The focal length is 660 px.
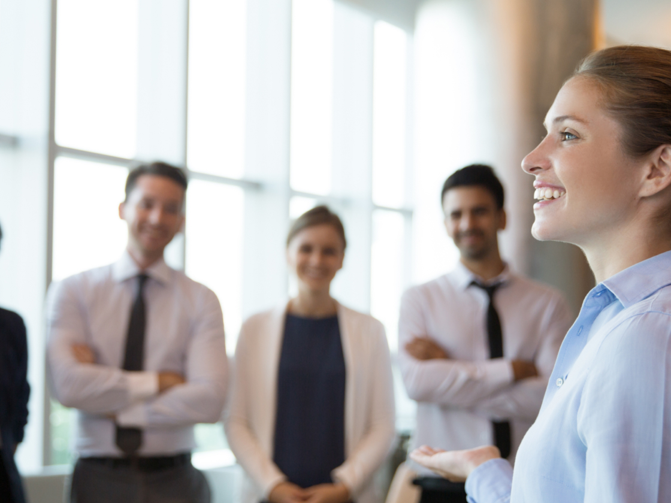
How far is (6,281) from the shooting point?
416 centimetres

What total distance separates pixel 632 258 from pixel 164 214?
2227mm

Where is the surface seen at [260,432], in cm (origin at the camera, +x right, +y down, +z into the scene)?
(-32, 78, 284)

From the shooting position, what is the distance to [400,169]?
7784mm

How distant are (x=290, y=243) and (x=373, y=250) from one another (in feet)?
14.3

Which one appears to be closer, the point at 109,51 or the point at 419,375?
the point at 419,375

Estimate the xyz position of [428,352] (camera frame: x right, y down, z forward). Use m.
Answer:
(0.41, 0.45, 2.96)

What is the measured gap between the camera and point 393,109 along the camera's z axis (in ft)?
25.1

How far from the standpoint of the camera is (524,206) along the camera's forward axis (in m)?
4.99

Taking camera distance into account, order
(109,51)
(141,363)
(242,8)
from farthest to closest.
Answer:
1. (242,8)
2. (109,51)
3. (141,363)

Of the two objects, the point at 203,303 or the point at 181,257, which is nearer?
the point at 203,303

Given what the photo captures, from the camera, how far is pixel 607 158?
1131 mm

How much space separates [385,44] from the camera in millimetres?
7506

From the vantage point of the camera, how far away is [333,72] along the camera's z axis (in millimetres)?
6978

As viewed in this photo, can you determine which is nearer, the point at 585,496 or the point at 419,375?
the point at 585,496

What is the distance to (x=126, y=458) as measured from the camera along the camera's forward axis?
2.64 meters

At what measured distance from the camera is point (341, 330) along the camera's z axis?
302cm

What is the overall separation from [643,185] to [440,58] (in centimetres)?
466

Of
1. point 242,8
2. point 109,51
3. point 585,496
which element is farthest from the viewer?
point 242,8

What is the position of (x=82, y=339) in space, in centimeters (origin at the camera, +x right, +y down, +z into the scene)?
(-108, 38, 279)

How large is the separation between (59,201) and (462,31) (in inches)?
133

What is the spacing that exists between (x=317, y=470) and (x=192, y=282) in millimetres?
1034

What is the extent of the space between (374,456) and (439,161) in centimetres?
319
